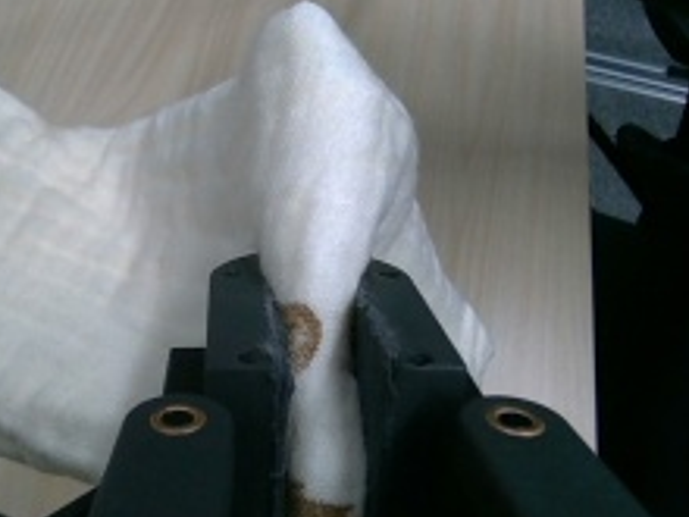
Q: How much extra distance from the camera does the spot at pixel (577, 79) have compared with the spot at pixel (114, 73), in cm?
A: 6.3 cm
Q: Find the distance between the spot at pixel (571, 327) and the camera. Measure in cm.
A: 34.0 cm
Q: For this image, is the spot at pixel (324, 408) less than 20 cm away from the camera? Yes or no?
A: yes
